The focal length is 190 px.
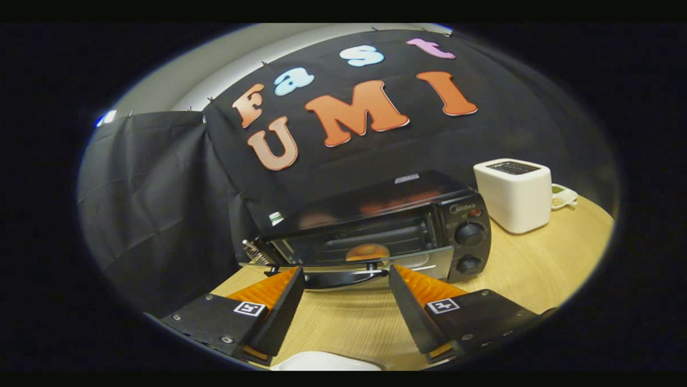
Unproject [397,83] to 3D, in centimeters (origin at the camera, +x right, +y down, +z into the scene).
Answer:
(21.4, -51.6, 60.2)

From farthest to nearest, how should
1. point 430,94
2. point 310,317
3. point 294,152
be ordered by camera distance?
point 294,152
point 430,94
point 310,317

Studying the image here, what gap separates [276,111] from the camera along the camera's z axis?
76.9 centimetres

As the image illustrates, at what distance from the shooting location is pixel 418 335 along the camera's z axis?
61mm

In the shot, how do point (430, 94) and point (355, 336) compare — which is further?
point (430, 94)

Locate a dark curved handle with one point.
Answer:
(342, 275)

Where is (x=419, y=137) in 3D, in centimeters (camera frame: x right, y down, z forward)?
(30.4, -26.4, 67.3)

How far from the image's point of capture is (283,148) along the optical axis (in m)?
0.839

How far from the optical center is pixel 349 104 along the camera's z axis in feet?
2.257

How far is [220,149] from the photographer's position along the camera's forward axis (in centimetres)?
92.7

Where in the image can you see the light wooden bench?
(546, 277)

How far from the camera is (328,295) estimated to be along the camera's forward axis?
316 millimetres

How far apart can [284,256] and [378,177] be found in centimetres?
58.3

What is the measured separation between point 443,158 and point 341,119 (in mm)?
459

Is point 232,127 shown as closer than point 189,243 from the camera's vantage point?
No

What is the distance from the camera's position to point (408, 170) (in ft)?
2.424

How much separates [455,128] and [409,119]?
20.0cm

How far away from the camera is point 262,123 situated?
2.659 ft

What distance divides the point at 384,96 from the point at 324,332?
84.5 cm
